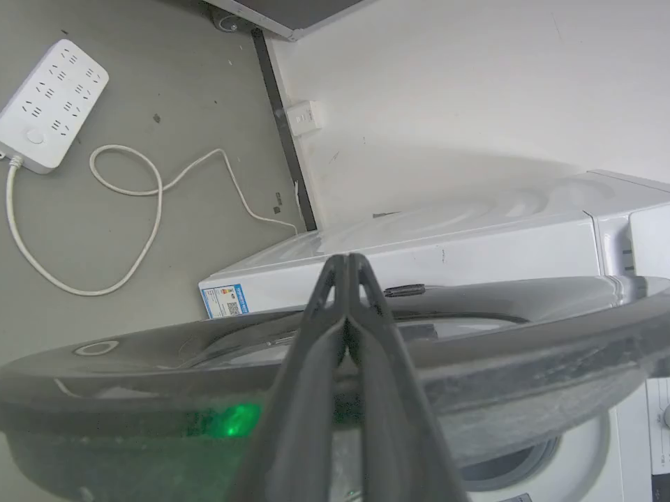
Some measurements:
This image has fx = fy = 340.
From the surface at (221, 309) to the surface at (377, 150) it is 27.2 in.
The distance of the surface at (103, 80) from the surface at (65, 285) is about 14.9 in.
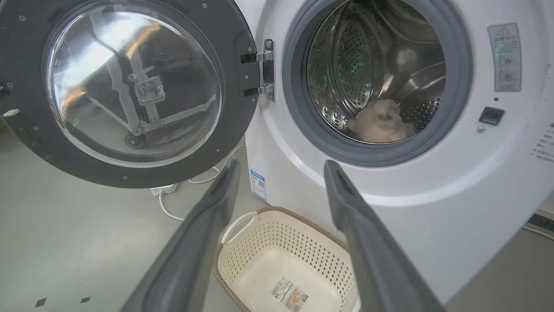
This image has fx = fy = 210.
From the surface at (197, 218) to the surface at (466, 125) it is 15.2 in.
The distance of the surface at (153, 200) from the surface at (259, 98) is about 24.1 in.
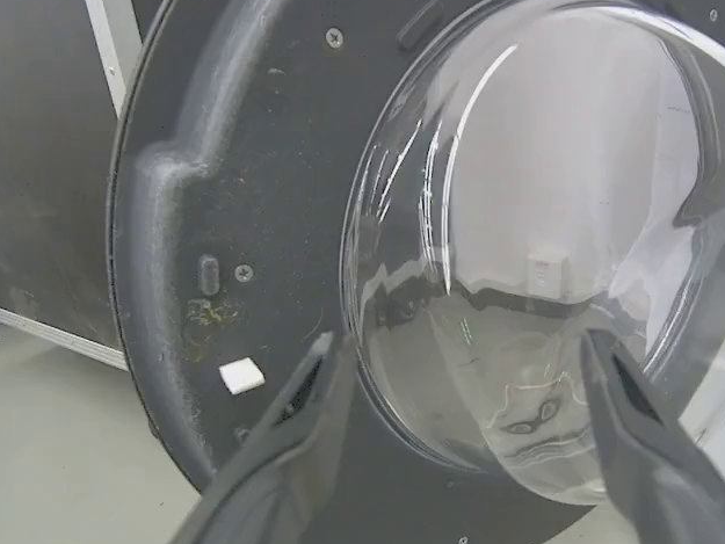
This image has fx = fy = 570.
From the surface at (49, 239) to the surface at (71, 327) it is 7.0 in.
The distance of the surface at (682, 28) from the surface at (593, 190) is about 3.8 in.
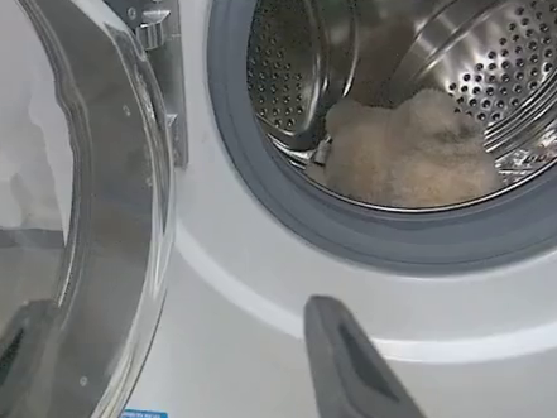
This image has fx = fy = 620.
From the surface at (447, 336) to the surface at (445, 387) it is 1.9 in.
The distance of the surface at (354, 85) from the surface at (394, 200) is about 9.0 in.
